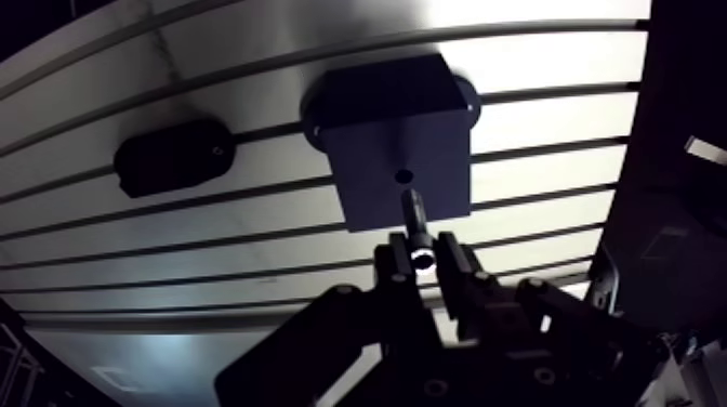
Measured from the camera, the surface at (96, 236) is 35.9 cm away.
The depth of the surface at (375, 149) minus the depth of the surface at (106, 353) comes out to -30.2 cm.
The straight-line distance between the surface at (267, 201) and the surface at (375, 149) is 14.4 cm.
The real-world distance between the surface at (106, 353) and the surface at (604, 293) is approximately 67.0 cm.
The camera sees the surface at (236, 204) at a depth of 32.9 cm.
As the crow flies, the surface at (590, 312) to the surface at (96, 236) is 40.9 cm.
